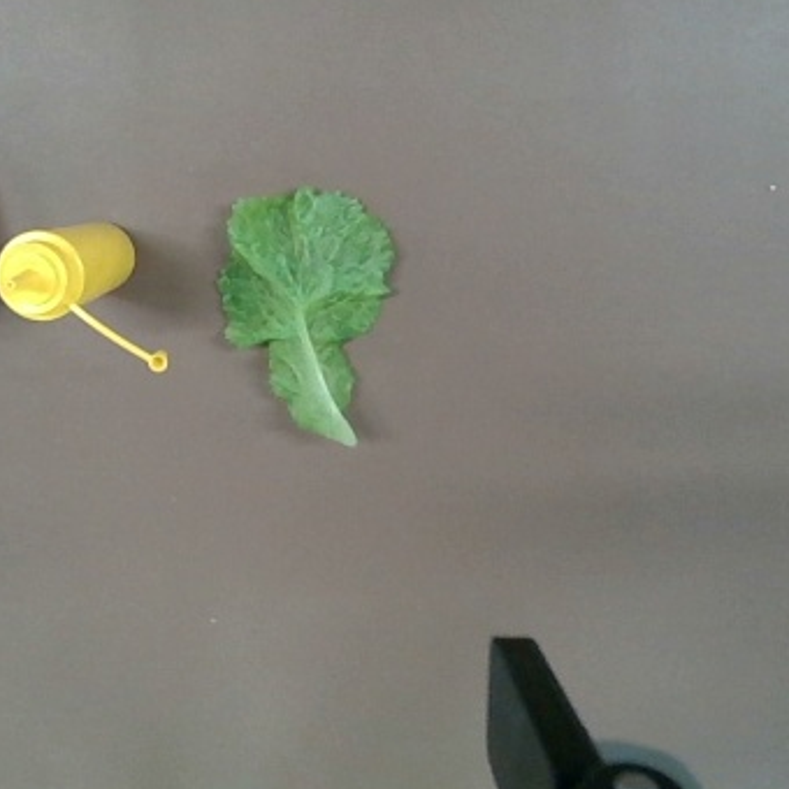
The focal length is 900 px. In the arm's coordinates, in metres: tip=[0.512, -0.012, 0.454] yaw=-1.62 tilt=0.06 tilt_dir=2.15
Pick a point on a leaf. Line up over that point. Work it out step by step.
Leaf: at (305, 291)
Going straight down, the gripper lands at: (300, 324)
Offset right in the picture ≈ 0.003 m
Offset up in the picture ≈ 0.021 m
Picture right, in the arm's axes = (cos(yaw), sin(yaw)) = (cos(-1.62), sin(-1.62)) = (-0.049, -0.999)
Picture up, in the arm's axes = (-sin(yaw), cos(yaw)) = (0.999, -0.049)
Move = offset right × picture right + offset up × picture up = 0.003 × (-0.049, -0.999) + 0.021 × (0.999, -0.049) = (0.021, -0.004) m
New position = tip + move = (0.512, -0.012) + (0.021, -0.004) = (0.533, -0.016) m
Distance to move = √(0.021² + (-0.004)²) = 0.021 m
Lined up before moving (within 0.02 m)? 0.021 ≥ 0.02, so no
